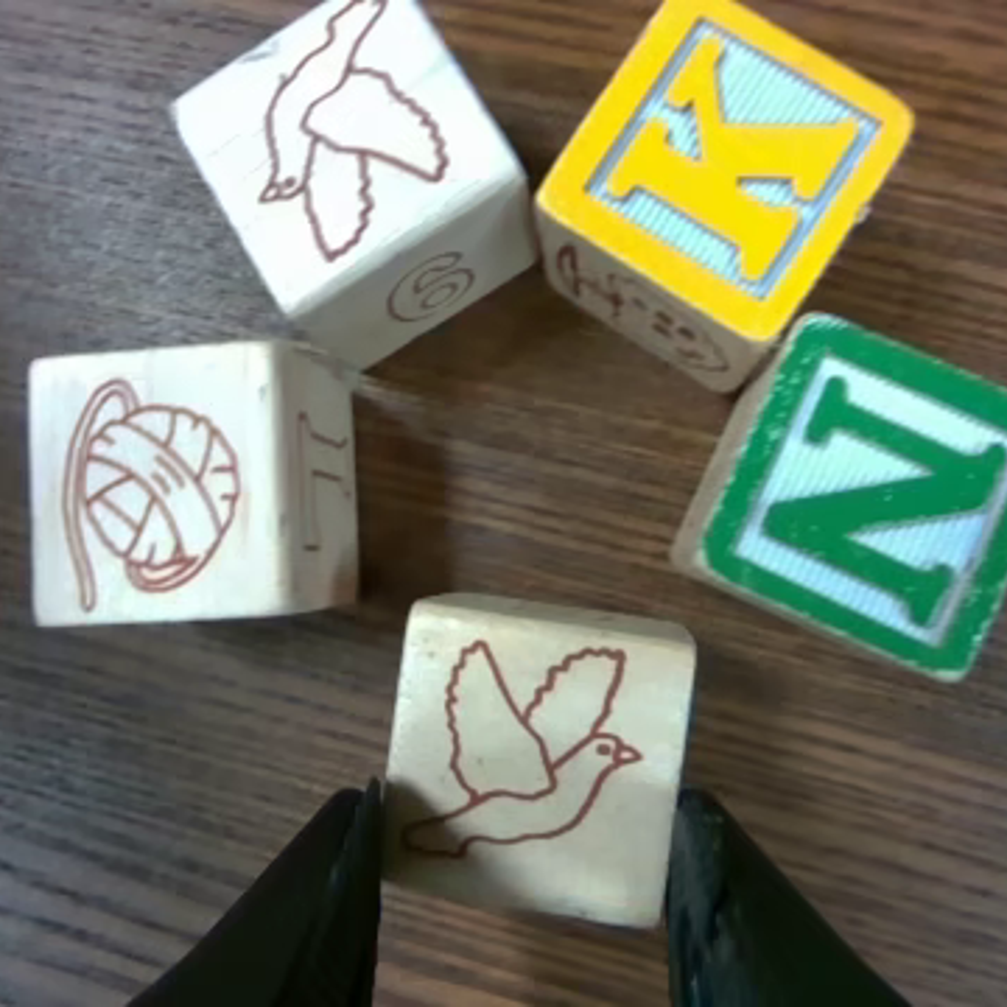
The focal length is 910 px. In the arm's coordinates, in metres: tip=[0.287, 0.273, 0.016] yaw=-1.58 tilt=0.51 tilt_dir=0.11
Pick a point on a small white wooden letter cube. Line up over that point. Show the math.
Small white wooden letter cube: at (544, 686)
Spot straight below the gripper: (523, 835)
Error right in the image: about 0.002 m
Error up in the image: about 0.016 m
Image right, in the arm's axes = (cos(yaw), sin(yaw)) = (cos(-1.58), sin(-1.58)) = (-0.009, -1.000)
Image up, in the arm's axes = (-sin(yaw), cos(yaw)) = (1.000, -0.009)
Move = error right * image right + error up * image up = 0.002 * (-0.009, -1.000) + 0.016 * (1.000, -0.009) = (0.016, -0.002) m
New position = tip + move = (0.287, 0.273) + (0.016, -0.002) = (0.303, 0.271) m
Distance to move = sqrt(0.016^2 + (-0.002)^2) = 0.016 m
Lined up before the move (within 0.02 m)? 0.016 < 0.02, so yes
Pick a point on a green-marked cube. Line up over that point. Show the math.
Green-marked cube: at (860, 521)
Spot straight below the gripper: (523, 835)
Error right in the image: about 0.034 m
Error up in the image: about 0.033 m
Image right, in the arm's axes = (cos(yaw), sin(yaw)) = (cos(-1.58), sin(-1.58)) = (-0.009, -1.000)
Image up, in the arm's axes = (-sin(yaw), cos(yaw)) = (1.000, -0.009)
Move = error right * image right + error up * image up = 0.034 * (-0.009, -1.000) + 0.033 * (1.000, -0.009) = (0.033, -0.034) m
New position = tip + move = (0.287, 0.273) + (0.033, -0.034) = (0.320, 0.239) m
Distance to move = sqrt(0.033^2 + (-0.034)^2) = 0.047 m
Lined up before the move (within 0.02 m)? 0.047 >= 0.02, so no
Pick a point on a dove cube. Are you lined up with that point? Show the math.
Dove cube: at (339, 130)
Spot straight below the gripper: (523, 835)
Error right in the image: about -0.020 m
Error up in the image: about 0.076 m
Image right, in the arm's axes = (cos(yaw), sin(yaw)) = (cos(-1.58), sin(-1.58)) = (-0.009, -1.000)
Image up, in the arm's axes = (-sin(yaw), cos(yaw)) = (1.000, -0.009)
Move = error right * image right + error up * image up = -0.020 * (-0.009, -1.000) + 0.076 * (1.000, -0.009) = (0.076, 0.019) m
New position = tip + move = (0.287, 0.273) + (0.076, 0.019) = (0.363, 0.292) m
Distance to move = sqrt(0.076^2 + 0.019^2) = 0.078 m
Lined up (within 0.02 m)? 0.078 >= 0.02, so no
